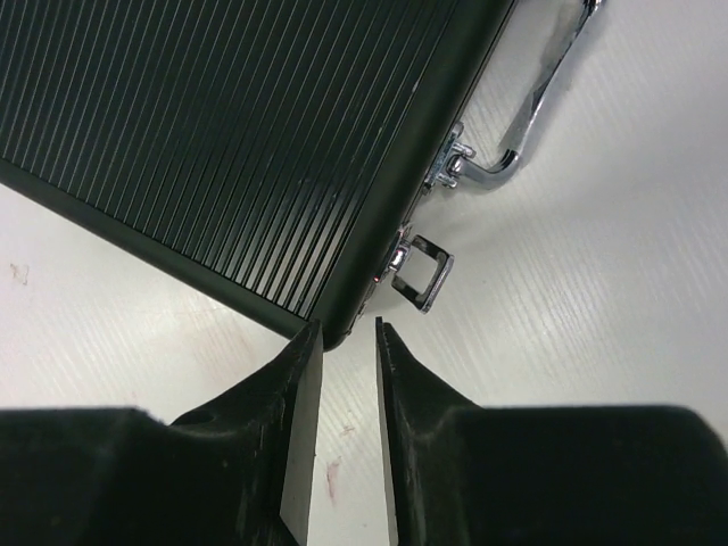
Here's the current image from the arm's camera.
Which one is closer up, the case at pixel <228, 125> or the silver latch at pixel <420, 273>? the case
